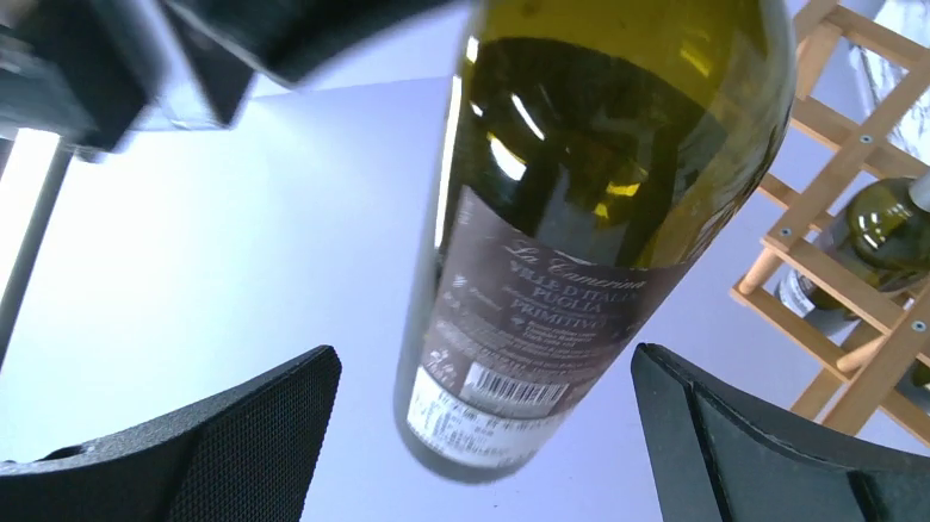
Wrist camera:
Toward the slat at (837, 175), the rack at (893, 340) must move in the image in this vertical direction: up.
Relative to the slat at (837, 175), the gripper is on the left.
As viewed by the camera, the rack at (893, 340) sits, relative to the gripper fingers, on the right.
